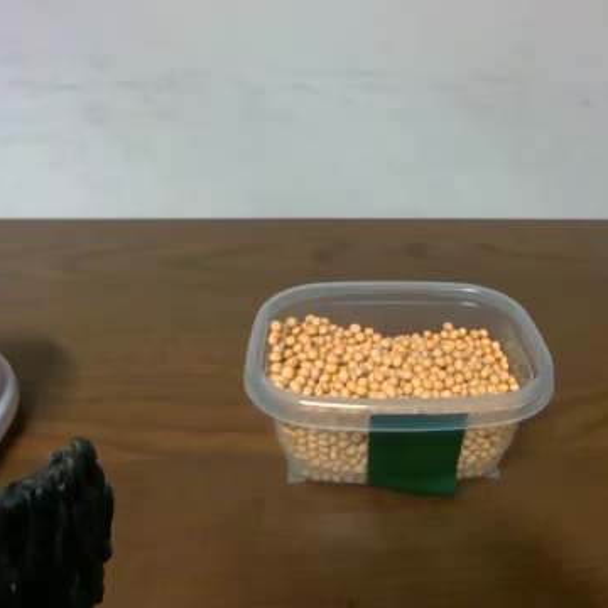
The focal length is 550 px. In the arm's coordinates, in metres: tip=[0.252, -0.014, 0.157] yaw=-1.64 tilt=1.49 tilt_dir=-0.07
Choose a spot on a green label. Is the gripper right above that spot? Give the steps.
Green label: at (412, 455)
Going straight down, the gripper lands: below the image
Error right in the image ≈ 0.022 m
Error up in the image ≈ 0.136 m
Image right, in the arm's axes = (cos(yaw), sin(yaw)) = (cos(-1.64), sin(-1.64)) = (-0.069, -0.998)
Image up, in the arm's axes = (-sin(yaw), cos(yaw)) = (0.998, -0.069)
Move = error right × image right + error up × image up = 0.022 × (-0.069, -0.998) + 0.136 × (0.998, -0.069) = (0.134, -0.031) m
Target = tip + move = (0.252, -0.014) + (0.134, -0.031) = (0.386, -0.045) m
Length of the move = √(0.134² + (-0.031)²) = 0.138 m
Lined up (within 0.02 m)? 0.138 ≥ 0.02, so no
